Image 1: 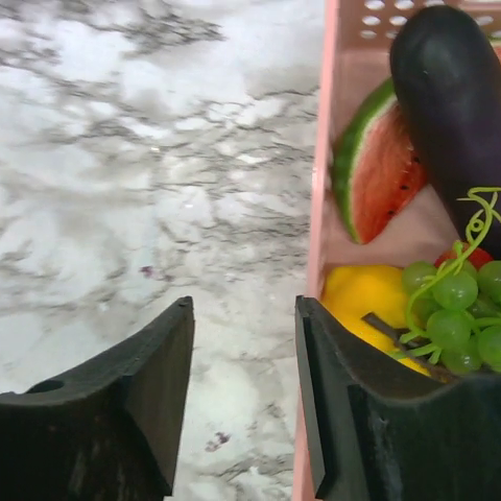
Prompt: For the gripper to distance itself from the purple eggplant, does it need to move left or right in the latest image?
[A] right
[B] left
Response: B

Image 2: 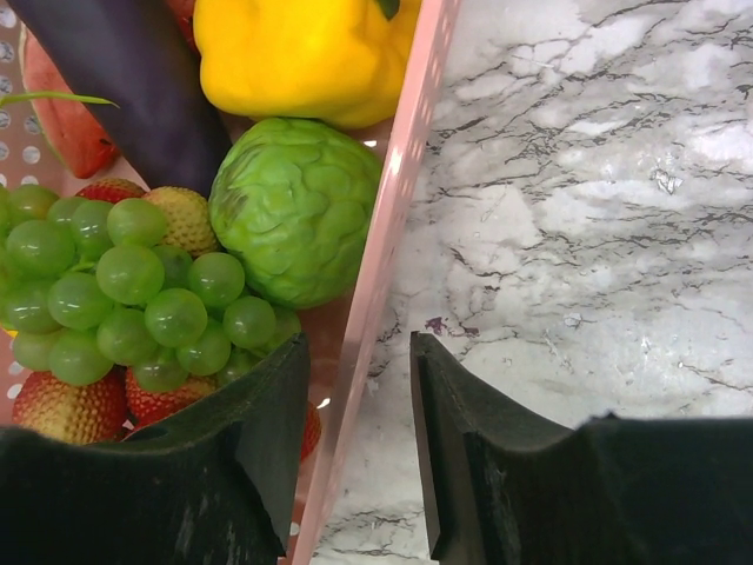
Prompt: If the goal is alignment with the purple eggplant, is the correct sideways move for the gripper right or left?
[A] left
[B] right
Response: A

